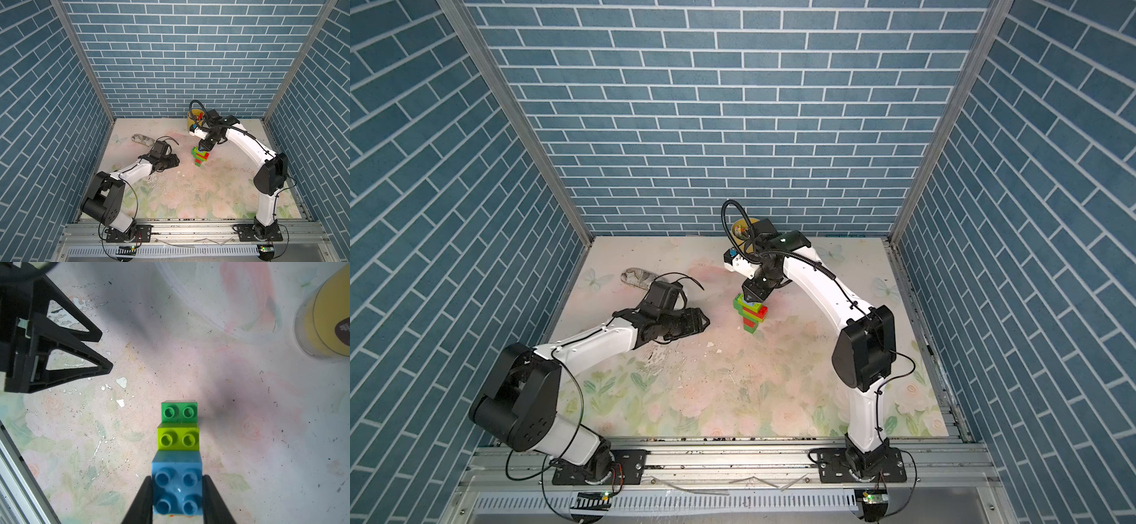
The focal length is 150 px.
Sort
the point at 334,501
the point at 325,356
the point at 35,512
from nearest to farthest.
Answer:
the point at 325,356
the point at 334,501
the point at 35,512

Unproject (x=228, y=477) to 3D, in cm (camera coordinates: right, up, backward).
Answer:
(9.5, -14.1, -25.8)

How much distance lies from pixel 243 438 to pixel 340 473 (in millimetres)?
171

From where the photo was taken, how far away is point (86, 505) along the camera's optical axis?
0.907 ft

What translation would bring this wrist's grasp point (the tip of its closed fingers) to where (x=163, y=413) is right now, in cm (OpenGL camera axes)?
(-0.9, 3.8, -2.1)

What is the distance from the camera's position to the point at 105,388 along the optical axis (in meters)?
0.270

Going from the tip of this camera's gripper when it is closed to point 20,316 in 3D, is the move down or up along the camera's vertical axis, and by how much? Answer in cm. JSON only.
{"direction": "up", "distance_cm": 10.5}

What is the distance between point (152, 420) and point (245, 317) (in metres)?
0.231

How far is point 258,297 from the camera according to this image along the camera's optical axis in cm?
25.1

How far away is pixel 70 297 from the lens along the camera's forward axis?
271mm

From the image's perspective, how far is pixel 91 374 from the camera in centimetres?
15.6

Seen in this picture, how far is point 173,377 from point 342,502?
13.88 inches

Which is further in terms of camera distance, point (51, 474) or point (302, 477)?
point (51, 474)

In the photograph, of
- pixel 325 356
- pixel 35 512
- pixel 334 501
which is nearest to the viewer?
pixel 325 356

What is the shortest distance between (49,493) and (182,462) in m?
0.348

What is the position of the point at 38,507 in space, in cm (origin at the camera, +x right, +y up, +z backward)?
(-26.9, -21.1, -28.4)

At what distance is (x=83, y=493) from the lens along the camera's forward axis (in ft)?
0.907

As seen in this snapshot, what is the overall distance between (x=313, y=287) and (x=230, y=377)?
18.9 centimetres

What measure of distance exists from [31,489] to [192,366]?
1.263ft

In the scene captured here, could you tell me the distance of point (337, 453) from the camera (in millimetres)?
247

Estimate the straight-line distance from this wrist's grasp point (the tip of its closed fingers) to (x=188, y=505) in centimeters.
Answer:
1.5

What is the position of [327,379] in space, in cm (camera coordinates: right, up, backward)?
(25.3, 2.1, -24.6)

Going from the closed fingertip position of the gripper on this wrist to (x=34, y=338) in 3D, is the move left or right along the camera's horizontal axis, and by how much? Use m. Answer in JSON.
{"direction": "left", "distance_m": 0.105}

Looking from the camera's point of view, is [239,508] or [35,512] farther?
[35,512]

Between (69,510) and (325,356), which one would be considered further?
(69,510)

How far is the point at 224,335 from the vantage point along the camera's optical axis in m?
0.255

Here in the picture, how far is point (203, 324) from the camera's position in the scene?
0.845ft
